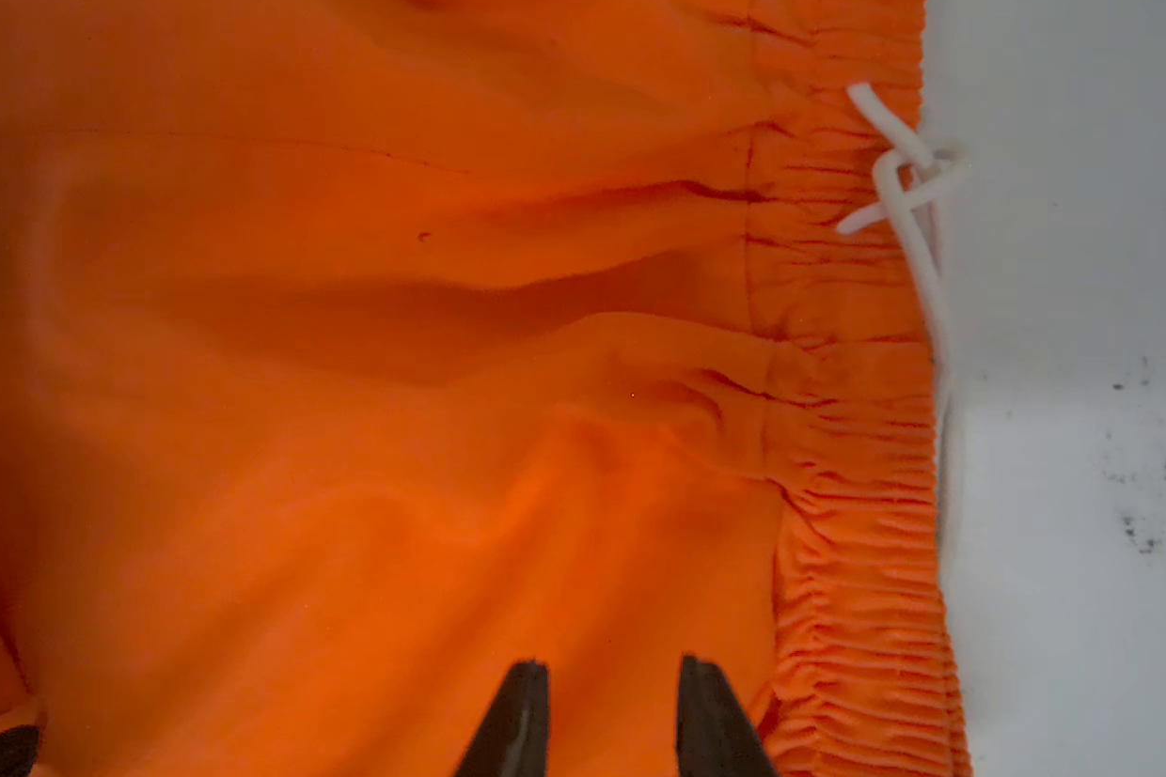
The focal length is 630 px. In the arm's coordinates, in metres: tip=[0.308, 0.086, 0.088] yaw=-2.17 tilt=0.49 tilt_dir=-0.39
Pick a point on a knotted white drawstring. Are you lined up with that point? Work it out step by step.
Knotted white drawstring: pixel (910, 178)
Where the gripper would land: (630, 548)
Gap right in the picture ≈ 0.073 m
Gap up in the picture ≈ 0.091 m
Picture right, in the arm's axes = (cos(yaw), sin(yaw)) = (cos(-2.17), sin(-2.17)) = (-0.564, -0.826)
Picture up, in the arm's axes = (-sin(yaw), cos(yaw)) = (0.826, -0.564)
Move = gap right · picture right + gap up · picture up = 0.073 · (-0.564, -0.826) + 0.091 · (0.826, -0.564) = (0.034, -0.112) m
New position = tip + move = (0.308, 0.086) + (0.034, -0.112) = (0.342, -0.026) m
Distance to move = √(0.034² + (-0.112)²) = 0.117 m
Lined up (within 0.02 m)? 0.117 ≥ 0.02, so no
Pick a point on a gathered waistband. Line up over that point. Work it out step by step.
Gathered waistband: pixel (846, 364)
Where the gripper would land: (630, 548)
Gap right in the picture ≈ 0.056 m
Gap up in the picture ≈ 0.046 m
Picture right, in the arm's axes = (cos(yaw), sin(yaw)) = (cos(-2.17), sin(-2.17)) = (-0.564, -0.826)
Picture up, in the arm's axes = (-sin(yaw), cos(yaw)) = (0.826, -0.564)
Move = gap right · picture right + gap up · picture up = 0.056 · (-0.564, -0.826) + 0.046 · (0.826, -0.564) = (0.006, -0.072) m
New position = tip + move = (0.308, 0.086) + (0.006, -0.072) = (0.314, 0.014) m
Distance to move = √(0.006² + (-0.072)²) = 0.072 m
Lined up before moving (within 0.02 m)? 0.072 ≥ 0.02, so no
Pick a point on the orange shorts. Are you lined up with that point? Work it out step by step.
Orange shorts: pixel (278, 265)
Where the gripper would land: (630, 548)
Gap right in the picture ≈ -0.094 m
Gap up in the picture ≈ 0.069 m
Picture right, in the arm's axes = (cos(yaw), sin(yaw)) = (cos(-2.17), sin(-2.17)) = (-0.564, -0.826)
Picture up, in the arm's axes = (-sin(yaw), cos(yaw)) = (0.826, -0.564)
Move = gap right · picture right + gap up · picture up = -0.094 · (-0.564, -0.826) + 0.069 · (0.826, -0.564) = (0.110, 0.039) m
New position = tip + move = (0.308, 0.086) + (0.110, 0.039) = (0.418, 0.125) m
Distance to move = √(0.110² + 0.039²) = 0.117 m
Lined up (within 0.02 m)? 0.117 ≥ 0.02, so no
